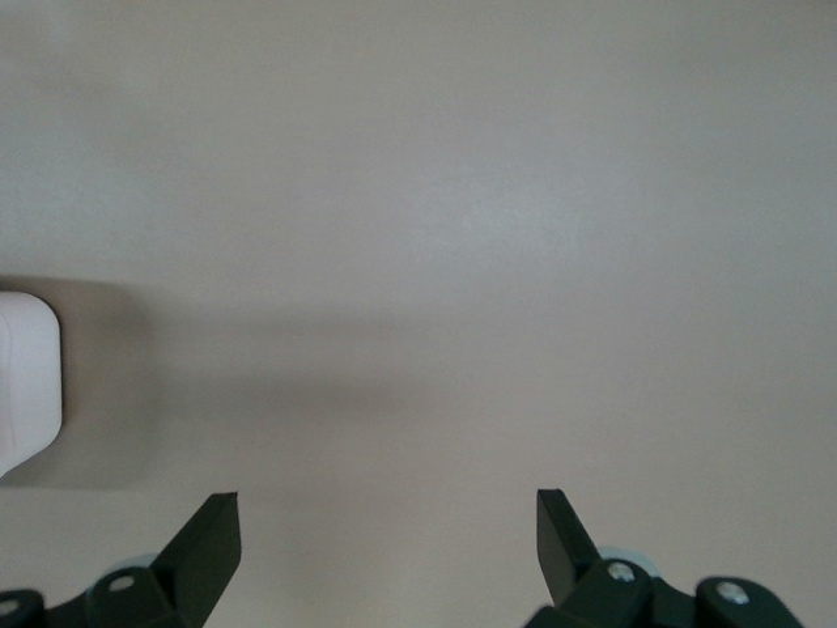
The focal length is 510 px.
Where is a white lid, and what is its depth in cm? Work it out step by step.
Location: (30, 346)
Opposite edges: (30, 296), (30, 457)
Span in pixels = 457 - 296 = 161 px
Physical span ~ 17.8 cm
Distance from the camera = focal length * physical span / span in pixels = 510 * 17.8 / 161 = 56.4 cm
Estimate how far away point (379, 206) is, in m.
0.589
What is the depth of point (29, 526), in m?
0.634
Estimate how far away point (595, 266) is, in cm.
59.5
